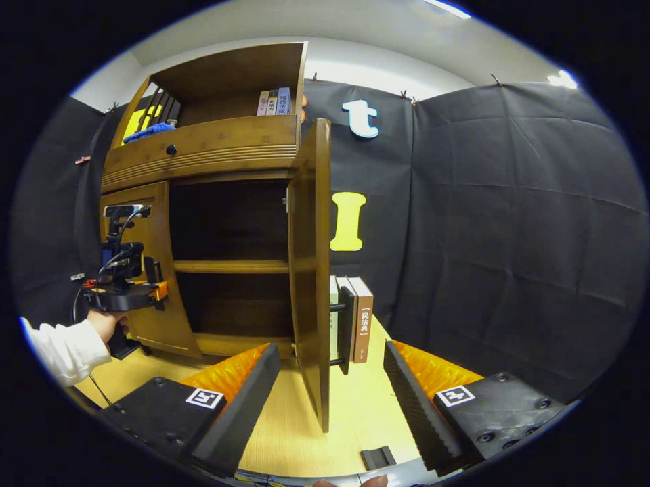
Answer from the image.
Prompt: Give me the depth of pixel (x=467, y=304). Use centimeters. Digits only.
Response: 78.2

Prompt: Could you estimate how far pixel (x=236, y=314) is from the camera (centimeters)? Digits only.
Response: 70.8

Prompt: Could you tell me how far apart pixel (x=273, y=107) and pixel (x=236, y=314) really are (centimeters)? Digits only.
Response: 85.0

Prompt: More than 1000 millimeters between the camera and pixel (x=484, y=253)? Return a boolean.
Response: False

